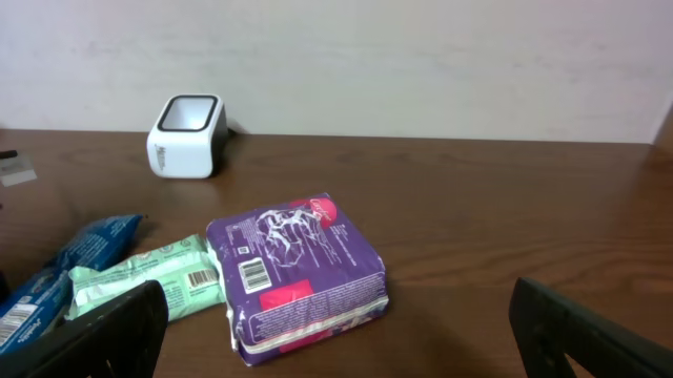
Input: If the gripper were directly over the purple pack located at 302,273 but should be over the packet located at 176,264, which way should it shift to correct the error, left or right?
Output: left
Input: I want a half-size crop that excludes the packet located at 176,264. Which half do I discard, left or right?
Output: left
